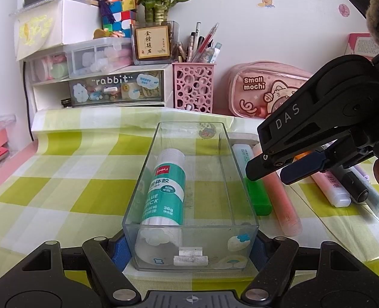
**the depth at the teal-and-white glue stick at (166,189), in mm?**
157 mm

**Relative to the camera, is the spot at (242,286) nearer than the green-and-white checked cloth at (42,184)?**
yes

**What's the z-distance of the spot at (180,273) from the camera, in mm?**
127 mm

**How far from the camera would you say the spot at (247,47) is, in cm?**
40.4 cm

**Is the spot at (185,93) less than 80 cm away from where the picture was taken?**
yes

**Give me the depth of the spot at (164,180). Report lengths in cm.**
16.7 cm

